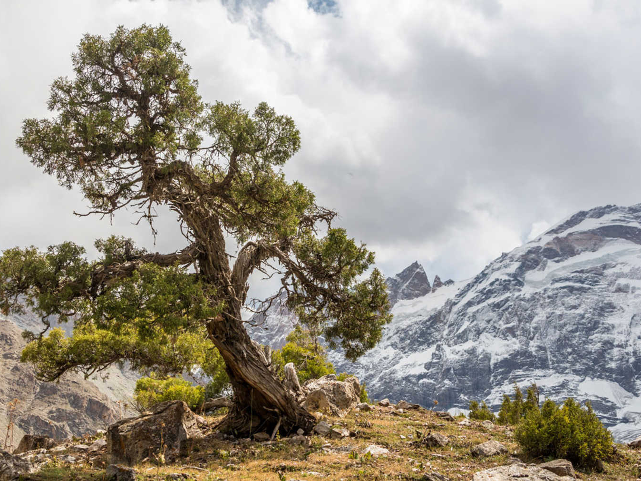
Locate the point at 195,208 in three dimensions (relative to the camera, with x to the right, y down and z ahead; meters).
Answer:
(-4.02, -1.04, 15.60)

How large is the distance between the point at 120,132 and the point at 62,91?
7.40 feet

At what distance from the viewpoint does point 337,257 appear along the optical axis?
1617 cm

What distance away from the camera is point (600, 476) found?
477 inches

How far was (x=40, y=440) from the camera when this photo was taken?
51.5 ft

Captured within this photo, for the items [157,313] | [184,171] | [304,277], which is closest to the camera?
[157,313]

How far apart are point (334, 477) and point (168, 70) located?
1207 centimetres

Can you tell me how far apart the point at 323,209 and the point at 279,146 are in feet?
12.3

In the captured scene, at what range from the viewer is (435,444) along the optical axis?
14372 millimetres

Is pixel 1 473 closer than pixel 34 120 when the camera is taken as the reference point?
Yes

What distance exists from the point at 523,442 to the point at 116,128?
46.8 feet

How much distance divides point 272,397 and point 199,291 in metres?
4.88

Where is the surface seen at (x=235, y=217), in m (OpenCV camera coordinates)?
(-2.79, -0.75, 15.97)

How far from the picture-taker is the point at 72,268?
13.7m

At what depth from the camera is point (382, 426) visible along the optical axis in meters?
17.7

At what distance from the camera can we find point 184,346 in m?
28.2

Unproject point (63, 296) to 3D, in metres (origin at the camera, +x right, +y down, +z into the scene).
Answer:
(-7.11, 1.55, 13.35)

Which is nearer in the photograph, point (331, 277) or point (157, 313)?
point (157, 313)

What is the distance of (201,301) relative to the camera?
1297 cm

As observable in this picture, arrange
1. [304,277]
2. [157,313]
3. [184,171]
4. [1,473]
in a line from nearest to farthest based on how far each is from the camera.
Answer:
[1,473] → [157,313] → [184,171] → [304,277]

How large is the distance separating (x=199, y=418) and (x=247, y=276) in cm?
542

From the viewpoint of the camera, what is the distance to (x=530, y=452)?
13.5m
